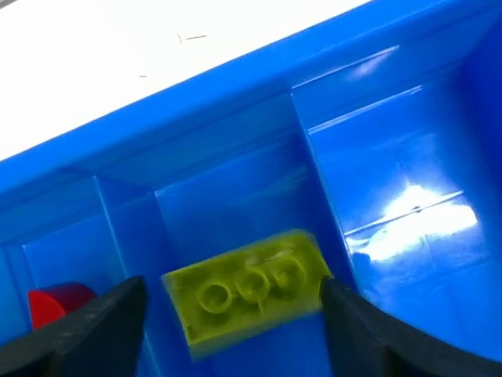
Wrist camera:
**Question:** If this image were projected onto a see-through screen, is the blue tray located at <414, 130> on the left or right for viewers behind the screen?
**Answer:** left

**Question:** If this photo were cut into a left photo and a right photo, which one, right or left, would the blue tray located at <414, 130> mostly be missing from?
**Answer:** left

